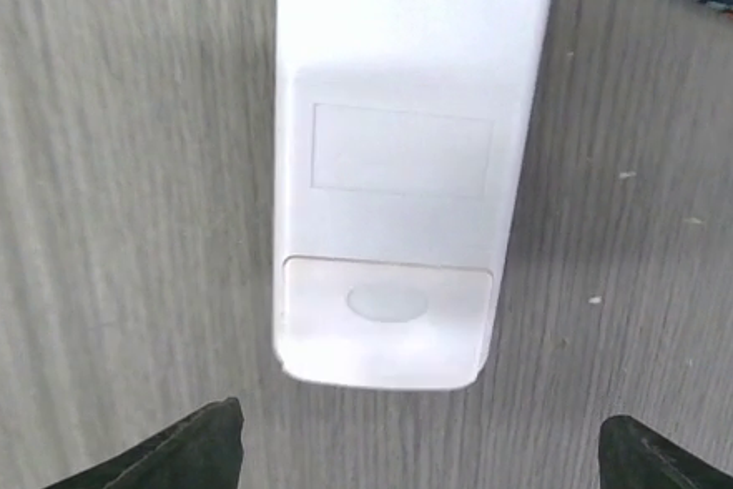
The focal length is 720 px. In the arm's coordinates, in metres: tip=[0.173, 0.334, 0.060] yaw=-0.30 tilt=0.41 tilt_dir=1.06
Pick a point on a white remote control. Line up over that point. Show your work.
White remote control: at (409, 19)
Where the gripper would land: (407, 352)
Error right in the image ≈ 0.002 m
Error up in the image ≈ 0.075 m
Image right, in the arm's axes = (cos(yaw), sin(yaw)) = (cos(-0.30), sin(-0.30)) = (0.955, -0.296)
Image up, in the arm's axes = (-sin(yaw), cos(yaw)) = (0.296, 0.955)
Move = error right * image right + error up * image up = 0.002 * (0.955, -0.296) + 0.075 * (0.296, 0.955) = (0.024, 0.071) m
Goal = tip + move = (0.173, 0.334) + (0.024, 0.071) = (0.197, 0.405) m
Length of the move = sqrt(0.024^2 + 0.071^2) = 0.075 m
Already lined up (within 0.02 m)? 0.075 >= 0.02, so no
